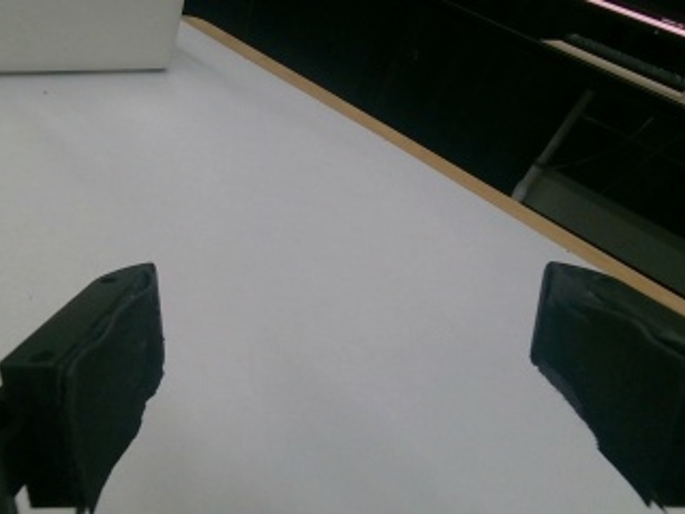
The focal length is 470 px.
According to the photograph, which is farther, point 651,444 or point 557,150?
point 557,150

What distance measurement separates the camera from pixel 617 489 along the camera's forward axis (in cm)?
22.5

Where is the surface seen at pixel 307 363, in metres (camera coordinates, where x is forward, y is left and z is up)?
(0.217, 0.017, -0.050)

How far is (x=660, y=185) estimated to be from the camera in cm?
172.7

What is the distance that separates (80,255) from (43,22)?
8.34 inches

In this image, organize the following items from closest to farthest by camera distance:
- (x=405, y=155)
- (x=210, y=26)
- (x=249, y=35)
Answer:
(x=405, y=155), (x=210, y=26), (x=249, y=35)

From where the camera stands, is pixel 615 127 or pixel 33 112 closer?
pixel 33 112

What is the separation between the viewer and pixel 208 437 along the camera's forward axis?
0.171 m

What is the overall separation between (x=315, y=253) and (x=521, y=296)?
150 millimetres

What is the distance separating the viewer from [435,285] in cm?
30.6

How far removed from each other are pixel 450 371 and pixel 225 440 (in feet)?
0.412

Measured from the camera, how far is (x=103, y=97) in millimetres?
344

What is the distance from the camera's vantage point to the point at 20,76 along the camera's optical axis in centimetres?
32.3

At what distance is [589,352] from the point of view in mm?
86

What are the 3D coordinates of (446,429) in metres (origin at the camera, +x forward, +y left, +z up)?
(0.217, -0.047, -0.079)

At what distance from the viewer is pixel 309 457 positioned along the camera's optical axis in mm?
181

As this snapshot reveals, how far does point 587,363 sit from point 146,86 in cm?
40.0

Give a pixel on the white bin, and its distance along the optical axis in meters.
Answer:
(13, 33), 0.303 meters
